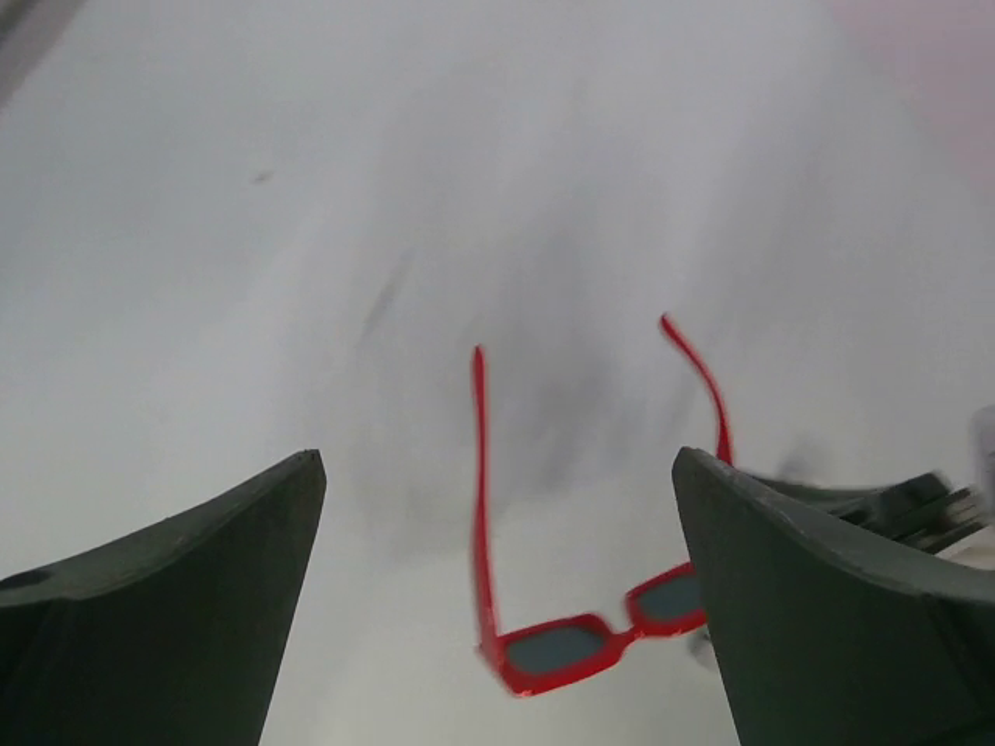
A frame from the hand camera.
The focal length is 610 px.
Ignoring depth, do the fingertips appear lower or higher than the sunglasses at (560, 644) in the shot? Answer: Higher
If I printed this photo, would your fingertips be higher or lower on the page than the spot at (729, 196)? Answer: Lower
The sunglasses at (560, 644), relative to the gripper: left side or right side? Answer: Right
